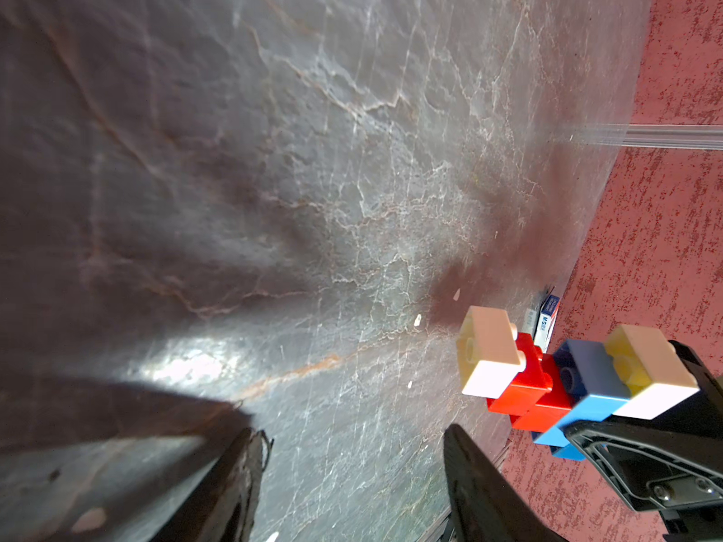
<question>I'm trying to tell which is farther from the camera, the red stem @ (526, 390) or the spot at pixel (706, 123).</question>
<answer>the spot at pixel (706, 123)</answer>
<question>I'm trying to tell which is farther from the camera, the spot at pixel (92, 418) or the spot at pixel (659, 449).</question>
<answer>the spot at pixel (659, 449)</answer>
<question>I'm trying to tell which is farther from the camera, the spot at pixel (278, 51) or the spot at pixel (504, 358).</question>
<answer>the spot at pixel (504, 358)</answer>
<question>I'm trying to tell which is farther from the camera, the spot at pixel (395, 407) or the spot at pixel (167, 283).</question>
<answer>the spot at pixel (395, 407)</answer>
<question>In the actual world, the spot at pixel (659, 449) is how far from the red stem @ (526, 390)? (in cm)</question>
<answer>about 7.6 centimeters</answer>
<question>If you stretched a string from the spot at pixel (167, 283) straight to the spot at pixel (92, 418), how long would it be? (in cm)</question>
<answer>about 3.1 centimeters</answer>
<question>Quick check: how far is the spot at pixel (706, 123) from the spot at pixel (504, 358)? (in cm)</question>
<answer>about 88.3 centimeters</answer>
